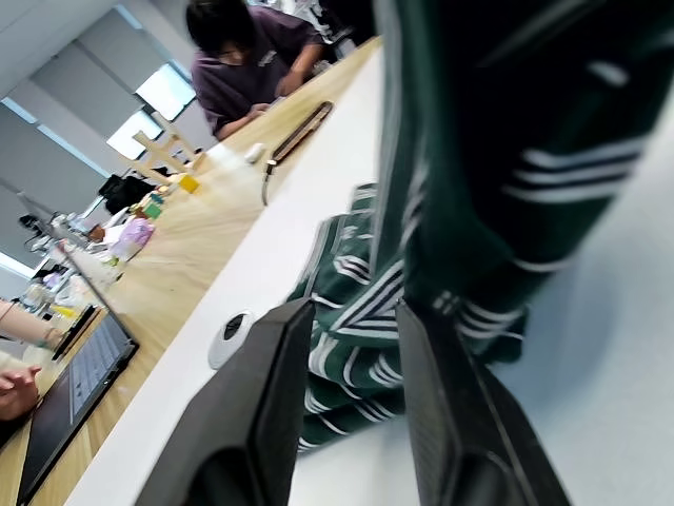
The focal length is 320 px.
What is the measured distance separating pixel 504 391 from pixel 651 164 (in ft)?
0.519

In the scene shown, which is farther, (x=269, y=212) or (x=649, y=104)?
(x=269, y=212)

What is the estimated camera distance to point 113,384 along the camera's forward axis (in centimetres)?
41.2

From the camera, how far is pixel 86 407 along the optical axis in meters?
0.409

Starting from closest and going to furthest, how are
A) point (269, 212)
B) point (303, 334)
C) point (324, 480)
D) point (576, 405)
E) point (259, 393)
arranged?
point (259, 393) < point (303, 334) < point (576, 405) < point (324, 480) < point (269, 212)

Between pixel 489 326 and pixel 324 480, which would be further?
pixel 324 480

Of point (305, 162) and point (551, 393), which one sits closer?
point (551, 393)

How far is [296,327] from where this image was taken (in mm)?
79

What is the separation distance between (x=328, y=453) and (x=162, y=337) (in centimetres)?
32.9

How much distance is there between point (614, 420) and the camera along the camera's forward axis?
10.5 cm

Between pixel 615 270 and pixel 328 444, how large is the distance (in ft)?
0.495

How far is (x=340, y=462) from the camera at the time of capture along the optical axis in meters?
0.152

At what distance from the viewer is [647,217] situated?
5.31 inches

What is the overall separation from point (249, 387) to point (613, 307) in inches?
5.45

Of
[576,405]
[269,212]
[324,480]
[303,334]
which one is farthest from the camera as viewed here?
[269,212]

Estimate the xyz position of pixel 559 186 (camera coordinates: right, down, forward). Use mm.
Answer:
(50, -20, 74)

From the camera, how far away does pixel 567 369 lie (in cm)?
12.1

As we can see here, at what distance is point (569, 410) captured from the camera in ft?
0.374

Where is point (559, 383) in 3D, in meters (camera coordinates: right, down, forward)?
(0.081, 0.041, 0.120)

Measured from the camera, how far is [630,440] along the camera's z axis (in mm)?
100

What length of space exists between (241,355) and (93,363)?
571mm

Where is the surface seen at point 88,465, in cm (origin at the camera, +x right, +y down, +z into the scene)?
(-25.1, 18.9, 31.1)

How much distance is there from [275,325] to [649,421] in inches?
4.76
